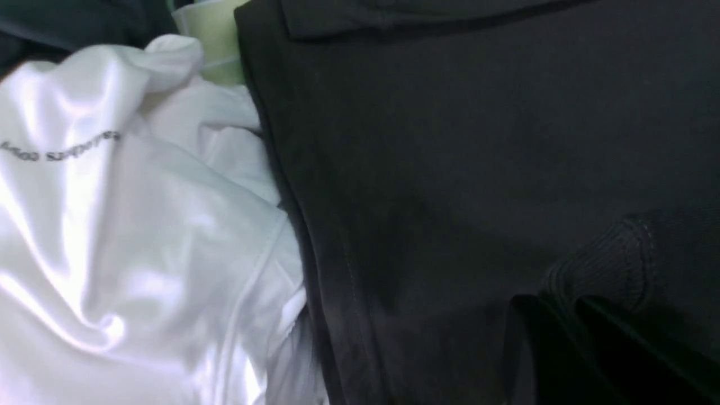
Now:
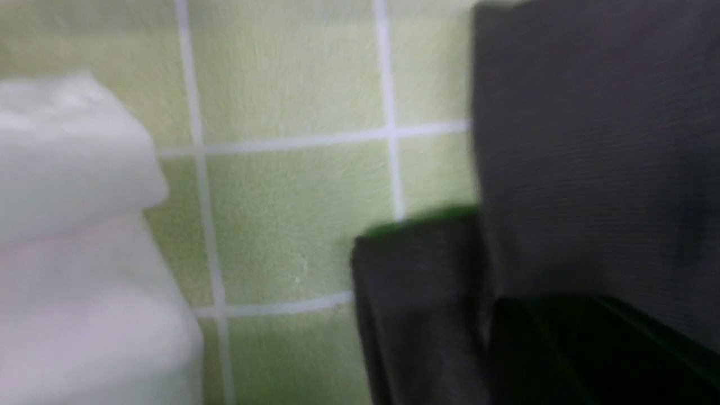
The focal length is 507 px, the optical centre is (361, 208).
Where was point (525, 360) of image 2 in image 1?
on the gripper
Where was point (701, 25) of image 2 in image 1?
out of view
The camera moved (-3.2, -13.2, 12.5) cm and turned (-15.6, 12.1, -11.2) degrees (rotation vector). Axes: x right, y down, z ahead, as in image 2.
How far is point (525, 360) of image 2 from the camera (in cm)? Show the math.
In image 1: it moves with the camera, so can't triangulate
Depth ≈ 9.2 cm
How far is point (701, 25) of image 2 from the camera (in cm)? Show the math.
In image 1: out of view, so can't triangulate
Depth ≈ 11.5 cm
